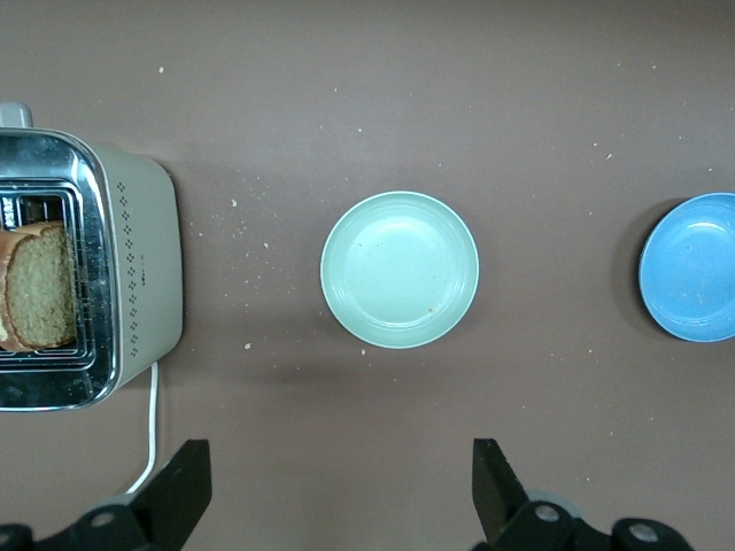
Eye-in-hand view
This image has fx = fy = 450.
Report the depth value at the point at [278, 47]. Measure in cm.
About 53.6 cm
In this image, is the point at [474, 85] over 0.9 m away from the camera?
No
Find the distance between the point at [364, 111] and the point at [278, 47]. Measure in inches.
About 5.0 in
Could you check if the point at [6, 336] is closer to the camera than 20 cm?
No
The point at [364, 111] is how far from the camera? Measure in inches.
About 21.7 in
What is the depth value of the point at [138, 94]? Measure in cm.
About 53.5 cm
